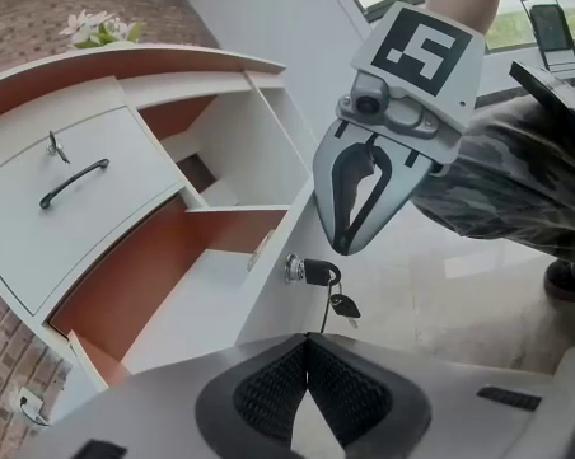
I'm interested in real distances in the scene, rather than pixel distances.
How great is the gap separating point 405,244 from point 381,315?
0.246 m

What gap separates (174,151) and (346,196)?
892 millimetres

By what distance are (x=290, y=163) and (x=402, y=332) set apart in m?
0.718

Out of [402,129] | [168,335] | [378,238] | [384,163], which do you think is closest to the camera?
[402,129]

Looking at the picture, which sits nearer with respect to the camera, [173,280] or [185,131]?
[173,280]

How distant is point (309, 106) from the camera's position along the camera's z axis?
155.9cm

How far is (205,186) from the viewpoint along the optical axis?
927mm

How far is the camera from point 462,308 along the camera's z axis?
0.286 m

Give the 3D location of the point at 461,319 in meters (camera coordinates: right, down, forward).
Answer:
(0.344, 0.181, 0.273)

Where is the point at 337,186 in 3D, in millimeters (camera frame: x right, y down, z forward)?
(44, -39, 164)

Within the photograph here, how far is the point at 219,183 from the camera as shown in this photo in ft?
3.121

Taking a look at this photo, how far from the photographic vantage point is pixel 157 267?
31.6 cm

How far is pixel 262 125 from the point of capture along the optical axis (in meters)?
0.727

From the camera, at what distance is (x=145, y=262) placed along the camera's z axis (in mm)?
296

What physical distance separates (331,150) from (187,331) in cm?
31.5

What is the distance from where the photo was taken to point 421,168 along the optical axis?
4.77 inches

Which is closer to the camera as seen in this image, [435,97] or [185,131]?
[435,97]
